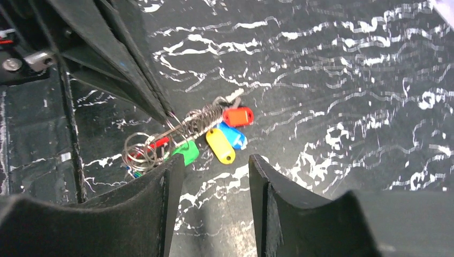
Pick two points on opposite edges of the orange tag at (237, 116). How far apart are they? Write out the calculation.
True size ≈ 2.3 cm
Endpoints: (237, 109), (239, 126)
Size in the image = √((239 − 237)² + (126 − 109)²) = 17 px
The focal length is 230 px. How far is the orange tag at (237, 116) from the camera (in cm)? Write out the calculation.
Depth = focal length × true size / size in the image = 230 × 2.3 / 17 = 31.1 cm
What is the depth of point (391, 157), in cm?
33.1
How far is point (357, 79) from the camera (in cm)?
37.8
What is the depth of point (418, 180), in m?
0.324
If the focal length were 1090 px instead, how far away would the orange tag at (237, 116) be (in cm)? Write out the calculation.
Depth = focal length × true size / size in the image = 1090 × 2.3 / 17 = 147.5 cm
